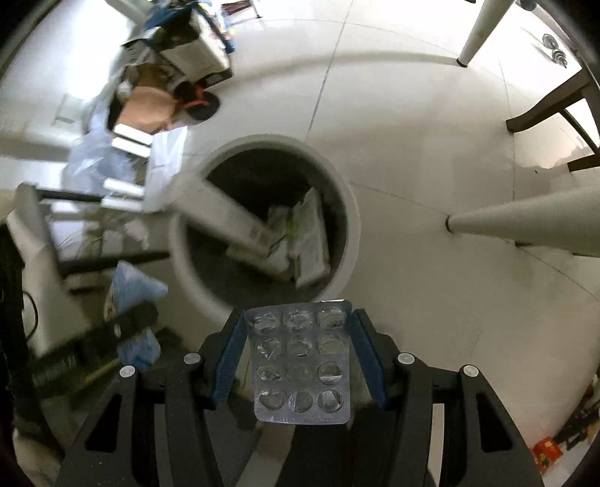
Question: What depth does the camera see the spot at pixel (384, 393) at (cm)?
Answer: 6.0cm

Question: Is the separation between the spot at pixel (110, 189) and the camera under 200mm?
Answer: nope

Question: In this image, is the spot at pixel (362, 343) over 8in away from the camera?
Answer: nope

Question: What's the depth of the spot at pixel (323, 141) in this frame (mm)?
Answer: 432mm

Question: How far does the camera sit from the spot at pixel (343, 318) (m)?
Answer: 0.105m

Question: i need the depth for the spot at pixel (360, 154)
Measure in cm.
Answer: 42.6cm

